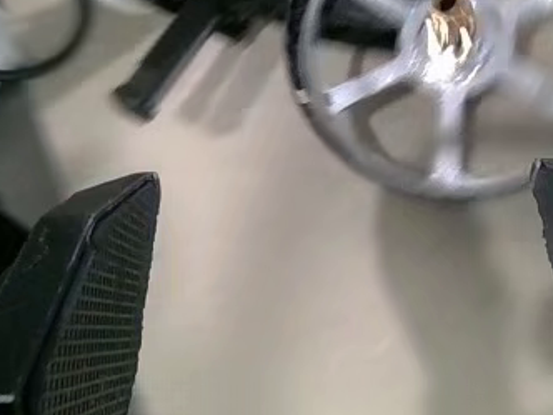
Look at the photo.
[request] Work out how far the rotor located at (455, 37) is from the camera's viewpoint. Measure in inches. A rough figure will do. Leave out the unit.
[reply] 7
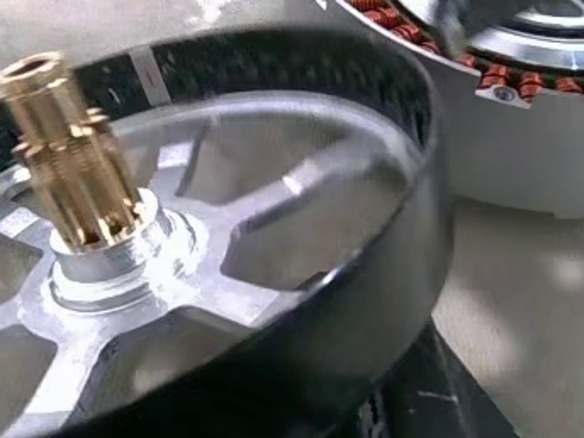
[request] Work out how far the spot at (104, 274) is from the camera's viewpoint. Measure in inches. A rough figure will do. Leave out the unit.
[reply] 3
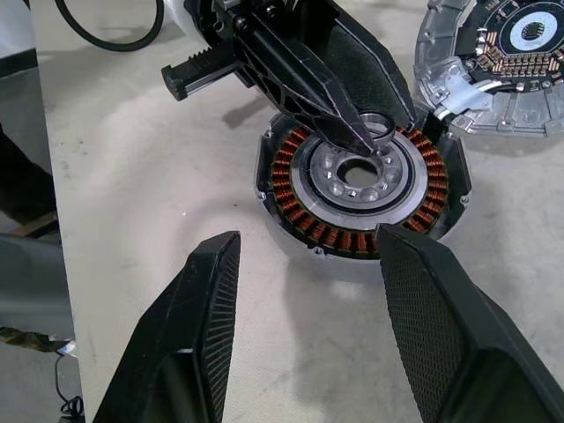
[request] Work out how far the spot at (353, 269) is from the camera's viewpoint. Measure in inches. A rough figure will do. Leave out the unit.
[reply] 6
